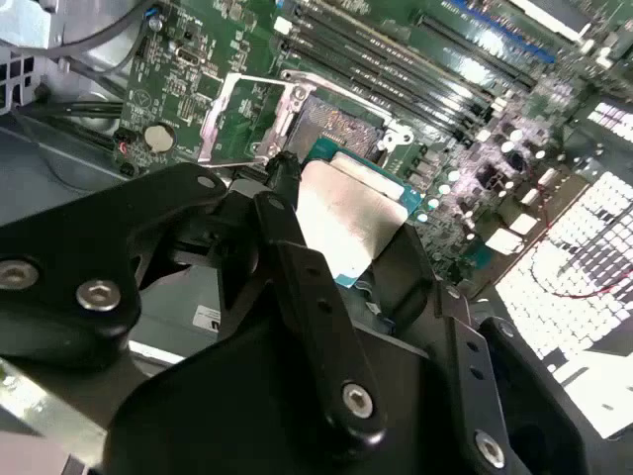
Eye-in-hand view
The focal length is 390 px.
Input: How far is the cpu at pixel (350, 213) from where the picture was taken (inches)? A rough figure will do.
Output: Approximately 6 inches.
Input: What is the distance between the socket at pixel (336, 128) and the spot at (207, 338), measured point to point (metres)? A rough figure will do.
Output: Approximately 0.18 metres.
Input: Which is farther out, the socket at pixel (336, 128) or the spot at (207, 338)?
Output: The socket at pixel (336, 128).
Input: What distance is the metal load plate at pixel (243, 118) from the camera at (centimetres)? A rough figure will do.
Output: Approximately 30 centimetres.
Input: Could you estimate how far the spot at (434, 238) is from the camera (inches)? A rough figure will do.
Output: Approximately 14 inches.
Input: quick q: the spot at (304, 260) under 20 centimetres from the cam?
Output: Yes.
